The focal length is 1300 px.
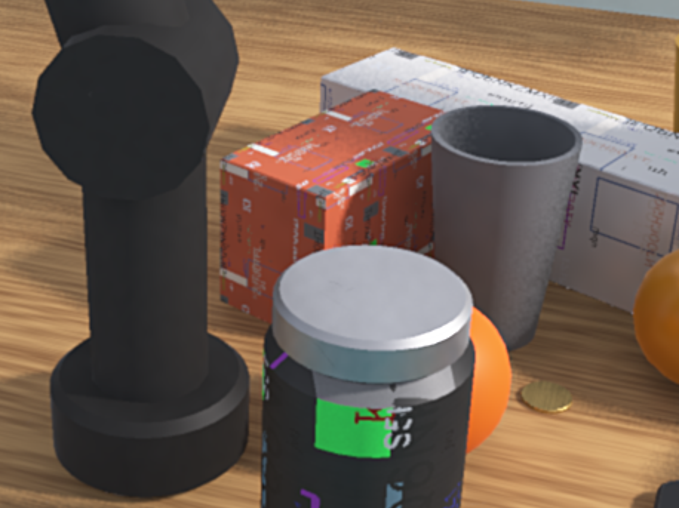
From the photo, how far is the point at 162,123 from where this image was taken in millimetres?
422

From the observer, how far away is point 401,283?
39.5 cm

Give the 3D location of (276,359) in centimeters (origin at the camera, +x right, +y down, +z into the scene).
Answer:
(-1.9, 3.1, 38.8)

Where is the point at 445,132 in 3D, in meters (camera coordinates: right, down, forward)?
(0.048, -0.055, 0.582)

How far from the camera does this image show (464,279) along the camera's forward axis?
0.576m

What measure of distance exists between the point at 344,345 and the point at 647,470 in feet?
0.677

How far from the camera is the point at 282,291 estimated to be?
0.388m

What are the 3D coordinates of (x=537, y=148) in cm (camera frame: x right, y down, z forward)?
(9.0, -4.8, 59.3)

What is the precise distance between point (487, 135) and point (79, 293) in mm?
209

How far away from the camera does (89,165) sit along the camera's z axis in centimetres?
43.1

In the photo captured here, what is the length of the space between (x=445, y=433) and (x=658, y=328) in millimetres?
194

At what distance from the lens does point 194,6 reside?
1.482 feet

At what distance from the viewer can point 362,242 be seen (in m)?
0.590

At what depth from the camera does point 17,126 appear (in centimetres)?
79.5

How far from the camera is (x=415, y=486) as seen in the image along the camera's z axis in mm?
390
